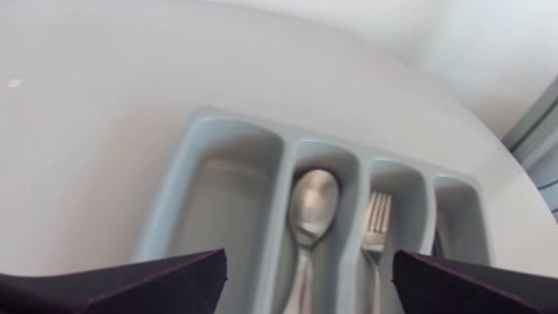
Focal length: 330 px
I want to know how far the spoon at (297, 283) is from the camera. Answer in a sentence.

Along the camera's viewing axis, the spoon at (297, 283) is 24.1cm out.

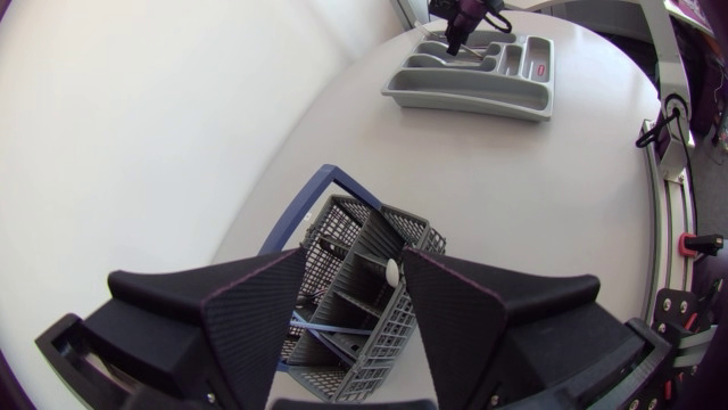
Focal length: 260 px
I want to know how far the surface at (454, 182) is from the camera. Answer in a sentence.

Along the camera's viewing axis, the surface at (454, 182) is 39.3cm out.

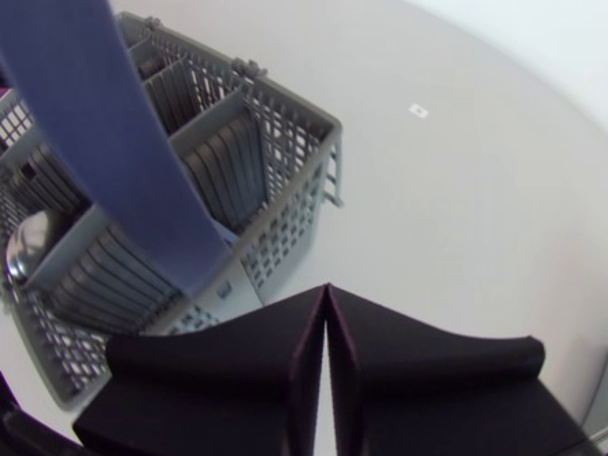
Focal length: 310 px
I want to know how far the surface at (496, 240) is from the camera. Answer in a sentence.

Along the camera's viewing axis, the surface at (496, 240) is 22.7cm out.

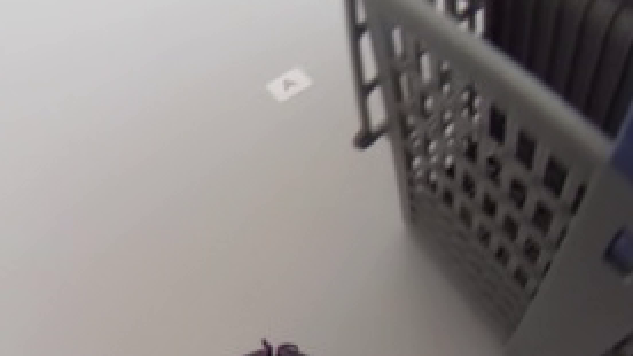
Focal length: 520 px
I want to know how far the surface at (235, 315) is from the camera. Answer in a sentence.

Along the camera's viewing axis, the surface at (235, 315) is 18.4cm out.

